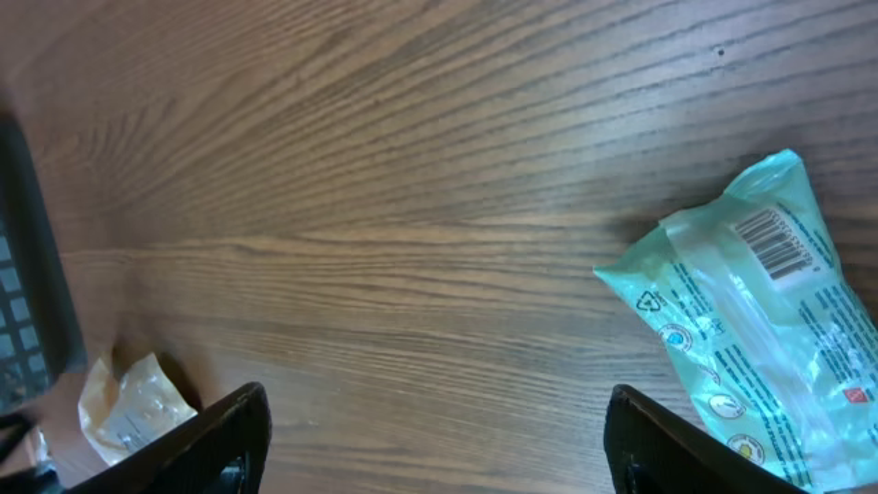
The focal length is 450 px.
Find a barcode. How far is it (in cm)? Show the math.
Position in the image: (763, 231)
Edge pixels: (753, 215), (795, 271)
Size in pixels = √((795 − 753)² + (271 − 215)²) = 70 px
Actual size ≈ 2.4 cm
Depth = focal length × actual size / size in pixels = 450 × 2.4 / 70 = 15.4 cm
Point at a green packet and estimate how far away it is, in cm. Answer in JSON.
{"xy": [730, 280], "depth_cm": 16.6}
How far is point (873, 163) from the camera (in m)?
0.163
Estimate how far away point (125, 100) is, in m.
0.397
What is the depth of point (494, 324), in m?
0.260
